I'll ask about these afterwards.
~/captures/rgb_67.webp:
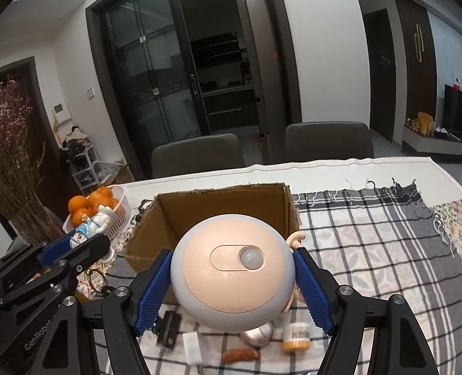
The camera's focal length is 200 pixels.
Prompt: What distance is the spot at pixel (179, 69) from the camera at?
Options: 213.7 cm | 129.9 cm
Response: 129.9 cm

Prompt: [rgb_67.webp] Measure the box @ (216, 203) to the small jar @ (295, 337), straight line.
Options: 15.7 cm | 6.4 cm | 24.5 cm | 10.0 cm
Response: 24.5 cm

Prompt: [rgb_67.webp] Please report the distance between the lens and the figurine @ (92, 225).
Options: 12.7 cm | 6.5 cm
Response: 12.7 cm

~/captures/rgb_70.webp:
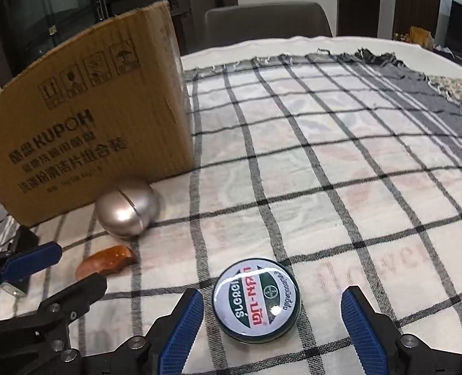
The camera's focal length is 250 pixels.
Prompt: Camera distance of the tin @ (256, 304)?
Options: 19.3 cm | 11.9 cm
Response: 11.9 cm

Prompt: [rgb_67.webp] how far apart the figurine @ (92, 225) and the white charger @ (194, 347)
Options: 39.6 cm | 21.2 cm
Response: 21.2 cm

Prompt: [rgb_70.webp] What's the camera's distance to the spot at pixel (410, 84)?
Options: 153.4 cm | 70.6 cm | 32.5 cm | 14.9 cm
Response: 32.5 cm

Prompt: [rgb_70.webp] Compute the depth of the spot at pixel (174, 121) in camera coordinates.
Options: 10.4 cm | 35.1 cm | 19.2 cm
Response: 19.2 cm

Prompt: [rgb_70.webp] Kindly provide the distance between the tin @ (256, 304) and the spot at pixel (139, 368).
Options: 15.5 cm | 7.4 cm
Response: 7.4 cm

